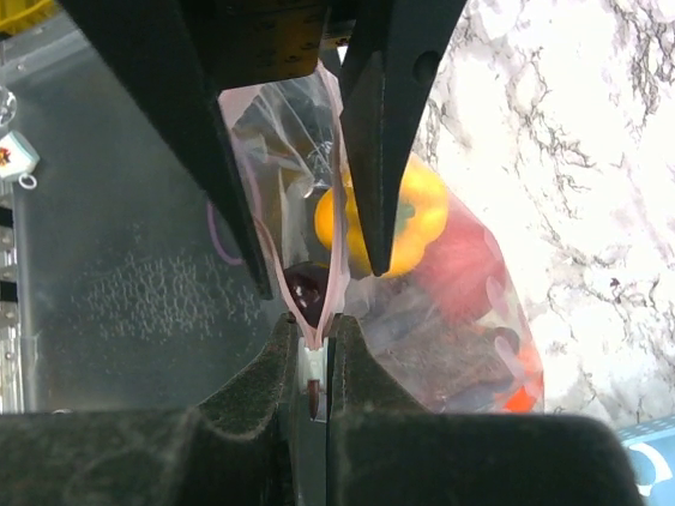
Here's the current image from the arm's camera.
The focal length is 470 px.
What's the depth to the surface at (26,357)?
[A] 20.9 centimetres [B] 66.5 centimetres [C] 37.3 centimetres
B
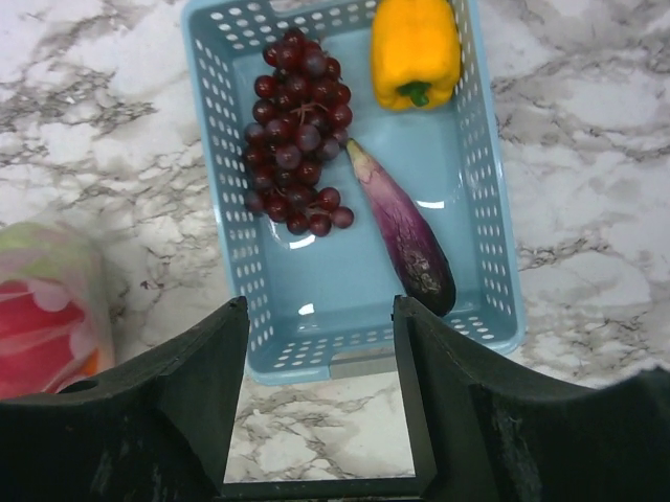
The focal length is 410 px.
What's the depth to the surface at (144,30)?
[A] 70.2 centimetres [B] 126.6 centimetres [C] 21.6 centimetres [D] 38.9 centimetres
D
